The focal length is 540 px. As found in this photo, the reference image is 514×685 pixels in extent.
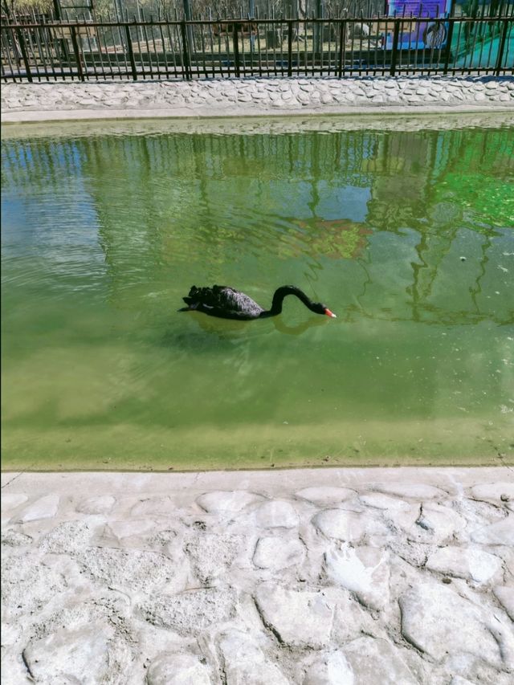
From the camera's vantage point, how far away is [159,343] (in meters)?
5.93

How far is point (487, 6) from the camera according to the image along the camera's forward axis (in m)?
22.5

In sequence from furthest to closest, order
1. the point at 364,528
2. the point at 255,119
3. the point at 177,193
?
the point at 255,119
the point at 177,193
the point at 364,528

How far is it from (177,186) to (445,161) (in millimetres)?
6719

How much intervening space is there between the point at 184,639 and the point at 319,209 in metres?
8.13

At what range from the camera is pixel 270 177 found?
462 inches

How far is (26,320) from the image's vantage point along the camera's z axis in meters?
5.78

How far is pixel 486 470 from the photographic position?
4.07m

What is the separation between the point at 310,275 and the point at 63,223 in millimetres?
4440

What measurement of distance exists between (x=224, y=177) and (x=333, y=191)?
2.50m

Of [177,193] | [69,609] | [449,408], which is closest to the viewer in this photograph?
[69,609]

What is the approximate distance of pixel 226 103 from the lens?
1856cm

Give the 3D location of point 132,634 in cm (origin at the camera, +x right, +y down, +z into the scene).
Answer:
(-65, 152, 282)

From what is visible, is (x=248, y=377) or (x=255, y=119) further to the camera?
(x=255, y=119)

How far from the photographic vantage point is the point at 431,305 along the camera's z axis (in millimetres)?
6637

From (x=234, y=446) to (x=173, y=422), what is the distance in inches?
25.8

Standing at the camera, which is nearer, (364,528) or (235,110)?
(364,528)

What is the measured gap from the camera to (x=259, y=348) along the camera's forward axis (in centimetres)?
589

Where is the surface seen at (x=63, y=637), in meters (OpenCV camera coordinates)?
(-0.99, 1.51, 2.76)

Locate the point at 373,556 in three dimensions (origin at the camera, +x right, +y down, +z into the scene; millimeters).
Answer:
(716, 1309, 3312)

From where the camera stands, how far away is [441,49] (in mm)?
20938

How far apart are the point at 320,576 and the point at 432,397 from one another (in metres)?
2.45

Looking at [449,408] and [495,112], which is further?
[495,112]
